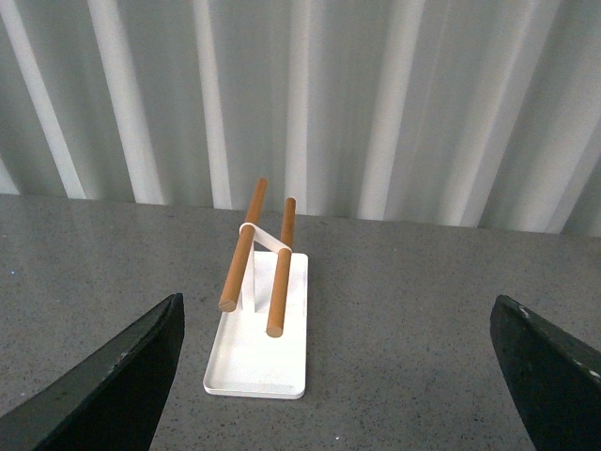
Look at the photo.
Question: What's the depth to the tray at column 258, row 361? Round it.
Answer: roughly 17 inches

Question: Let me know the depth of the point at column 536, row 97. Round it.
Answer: roughly 24 inches

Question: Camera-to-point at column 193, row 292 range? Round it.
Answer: roughly 20 inches

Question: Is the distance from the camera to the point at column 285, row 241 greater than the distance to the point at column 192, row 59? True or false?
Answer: false

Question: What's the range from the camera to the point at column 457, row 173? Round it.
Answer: roughly 26 inches

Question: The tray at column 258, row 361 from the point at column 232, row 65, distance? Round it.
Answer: roughly 17 inches

